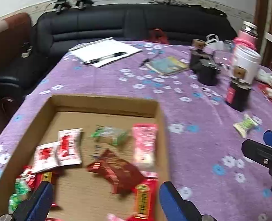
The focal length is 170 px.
I'm checking: the shallow brown cardboard tray seen at (159,122) further than 40 cm from the camera? (yes/no)
no
the dark red foil pouch seen at (115,171) vs the purple flower-printed tabletop seen at (202,168), which is further away
purple flower-printed tabletop
Check if the point at (202,27) is closer to camera than the pink printed packet seen at (144,145). (yes/no)
no
Distance of the point at (173,68) from camera < 20 cm? (yes/no)
no
The point at (98,46) is how far from the camera, in cm?
59.2
Find the distance between the point at (144,3) and the camera. In cm, please.
138.4
depth check: the point at (81,27) beyond the point at (229,74)? (yes/no)
yes
Please tell me the depth of the point at (75,40) as seen from the camera. In cm, please.
131.7
